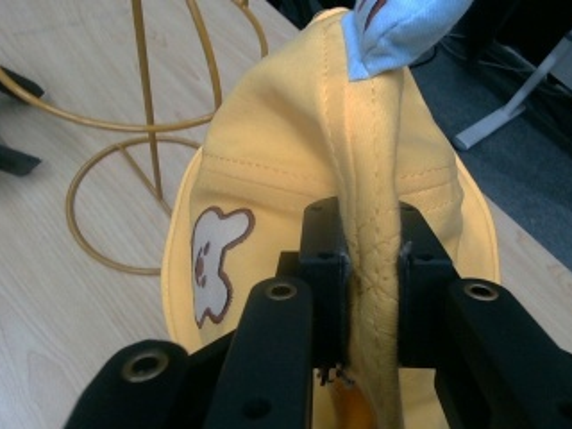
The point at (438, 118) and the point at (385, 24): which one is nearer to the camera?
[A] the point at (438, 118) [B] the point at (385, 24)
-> [B] the point at (385, 24)
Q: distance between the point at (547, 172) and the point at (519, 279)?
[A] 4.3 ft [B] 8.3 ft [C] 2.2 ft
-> [A] 4.3 ft
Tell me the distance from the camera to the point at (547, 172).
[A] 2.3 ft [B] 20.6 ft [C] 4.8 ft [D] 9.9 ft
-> [C] 4.8 ft
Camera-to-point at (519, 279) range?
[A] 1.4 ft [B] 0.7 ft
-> [A] 1.4 ft
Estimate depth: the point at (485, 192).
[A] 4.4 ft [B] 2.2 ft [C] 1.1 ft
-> [A] 4.4 ft
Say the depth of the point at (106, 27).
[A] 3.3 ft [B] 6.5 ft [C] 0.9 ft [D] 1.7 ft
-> [D] 1.7 ft
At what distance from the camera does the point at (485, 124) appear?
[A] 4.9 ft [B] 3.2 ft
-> [A] 4.9 ft
